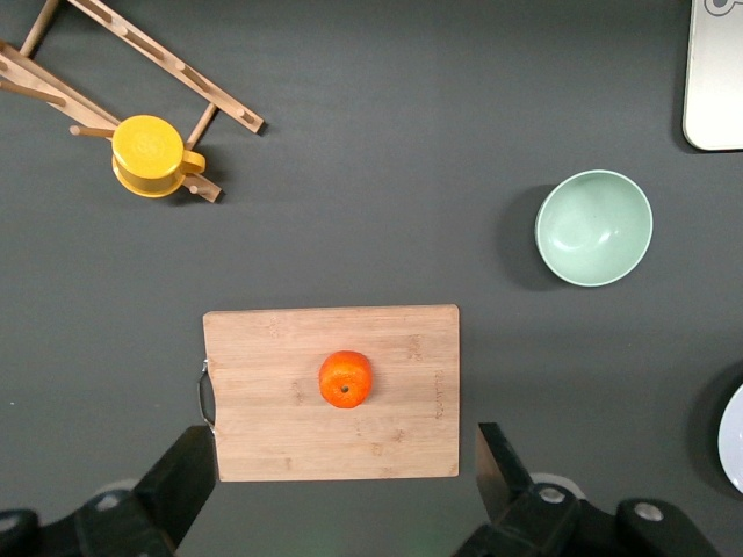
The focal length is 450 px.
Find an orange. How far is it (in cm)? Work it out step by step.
Position in the image: (345, 378)
Edge pixels: (345, 351), (345, 409)
Size in pixels = 409 − 351 = 58 px
Real size ≈ 7.1 cm
Depth = focal length × real size / size in pixels = 450 × 7.1 / 58 = 55.1 cm
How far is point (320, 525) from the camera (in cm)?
64.0
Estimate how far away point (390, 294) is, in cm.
58.6
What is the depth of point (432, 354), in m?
0.585
